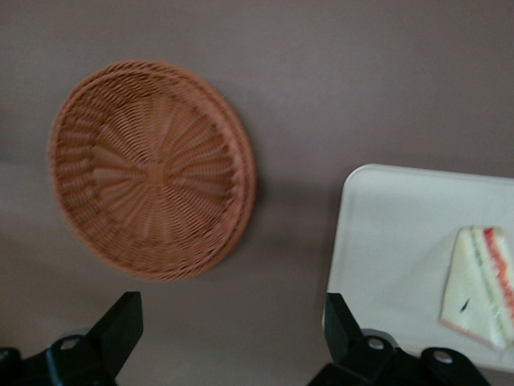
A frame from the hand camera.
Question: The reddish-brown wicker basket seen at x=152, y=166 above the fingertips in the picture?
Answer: yes

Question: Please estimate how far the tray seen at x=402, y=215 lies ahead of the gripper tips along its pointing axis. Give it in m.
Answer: 0.255 meters

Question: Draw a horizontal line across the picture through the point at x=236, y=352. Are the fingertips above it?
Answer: yes

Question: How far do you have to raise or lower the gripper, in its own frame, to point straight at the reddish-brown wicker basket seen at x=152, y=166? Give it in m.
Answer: 0.048 meters up

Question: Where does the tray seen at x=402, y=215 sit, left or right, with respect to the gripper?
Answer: right

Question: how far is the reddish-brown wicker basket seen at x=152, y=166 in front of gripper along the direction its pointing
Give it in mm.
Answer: 297 millimeters

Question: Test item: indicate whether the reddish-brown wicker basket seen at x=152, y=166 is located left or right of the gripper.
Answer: left

